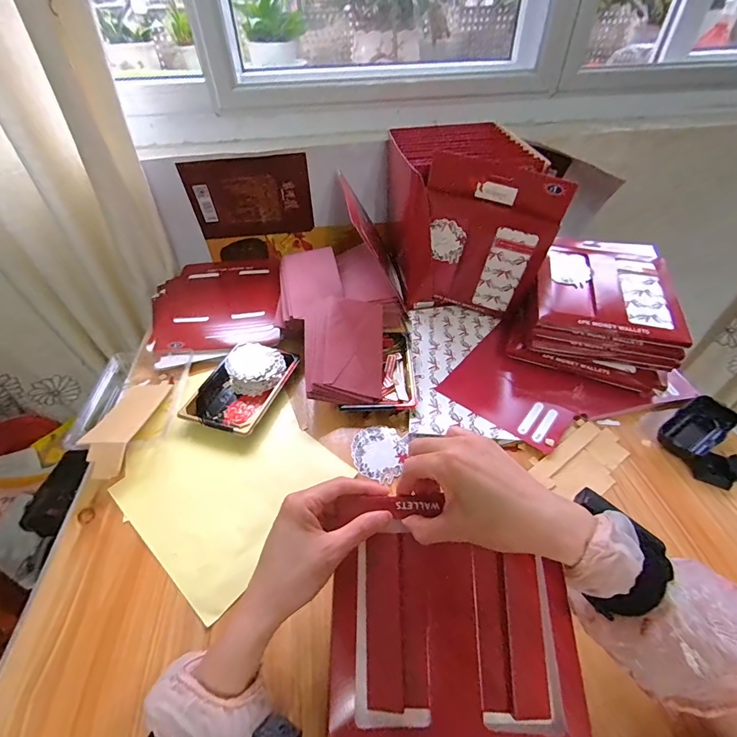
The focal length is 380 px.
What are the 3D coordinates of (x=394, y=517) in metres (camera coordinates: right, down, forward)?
(0.023, 0.132, 0.339)

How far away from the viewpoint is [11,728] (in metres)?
0.316

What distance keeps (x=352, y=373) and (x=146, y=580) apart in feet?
1.091

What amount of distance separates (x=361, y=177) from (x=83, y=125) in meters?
0.447

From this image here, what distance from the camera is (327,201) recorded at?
787mm

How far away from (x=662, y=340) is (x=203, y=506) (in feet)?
2.045

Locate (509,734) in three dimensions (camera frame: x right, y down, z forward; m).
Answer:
(0.106, 0.275, 0.288)

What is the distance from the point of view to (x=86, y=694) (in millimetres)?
333

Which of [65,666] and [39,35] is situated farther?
[39,35]

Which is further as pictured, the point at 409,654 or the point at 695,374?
the point at 695,374

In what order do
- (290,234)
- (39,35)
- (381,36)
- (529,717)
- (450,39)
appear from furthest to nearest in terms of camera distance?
(450,39), (381,36), (290,234), (39,35), (529,717)

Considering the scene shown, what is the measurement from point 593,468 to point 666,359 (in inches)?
7.55

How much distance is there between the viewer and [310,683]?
0.334 metres

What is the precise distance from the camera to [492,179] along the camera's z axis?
53.1 centimetres

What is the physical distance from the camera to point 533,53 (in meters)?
0.715

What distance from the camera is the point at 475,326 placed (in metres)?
0.662

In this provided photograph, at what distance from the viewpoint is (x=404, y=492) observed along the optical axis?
35.4 centimetres

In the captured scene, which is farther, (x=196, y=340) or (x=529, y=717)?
(x=196, y=340)

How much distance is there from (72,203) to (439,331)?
663mm

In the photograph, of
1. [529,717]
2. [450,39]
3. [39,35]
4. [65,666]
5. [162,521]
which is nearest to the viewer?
[529,717]

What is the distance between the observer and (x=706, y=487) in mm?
450

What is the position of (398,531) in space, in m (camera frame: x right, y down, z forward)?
(0.026, 0.142, 0.333)

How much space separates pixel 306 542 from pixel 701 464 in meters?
0.479
